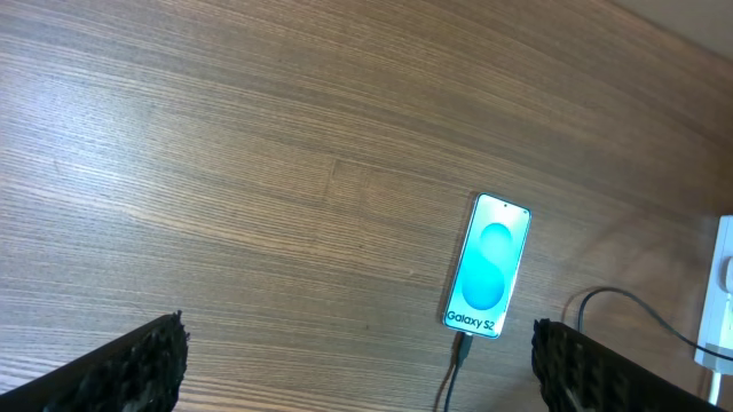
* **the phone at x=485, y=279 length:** 14.4 cm
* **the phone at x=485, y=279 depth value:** 39.5 cm
